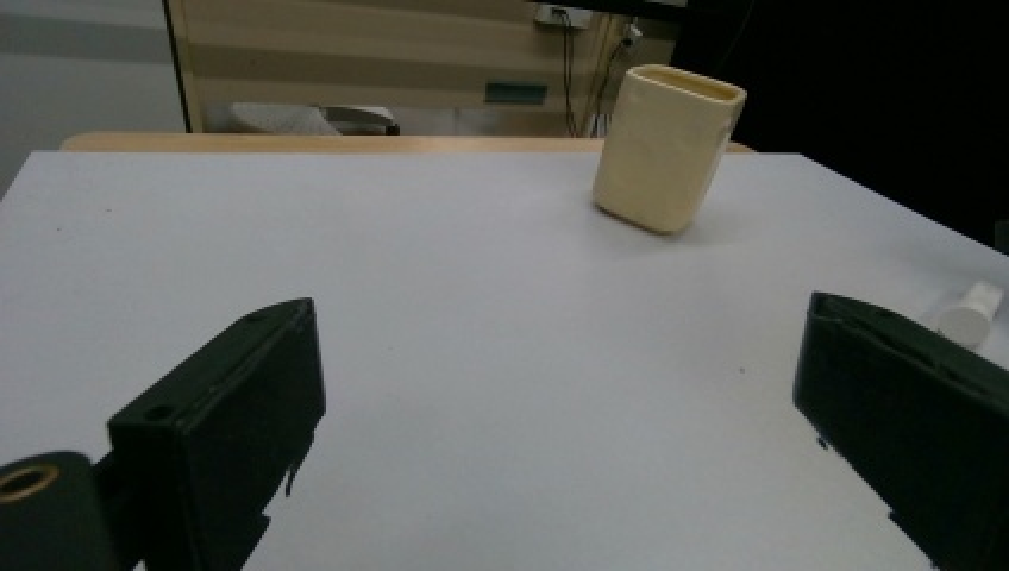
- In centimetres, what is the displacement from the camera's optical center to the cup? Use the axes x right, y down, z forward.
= (11.8, -10.3, 37.3)
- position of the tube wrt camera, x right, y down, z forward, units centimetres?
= (32.5, 1.9, 35.4)
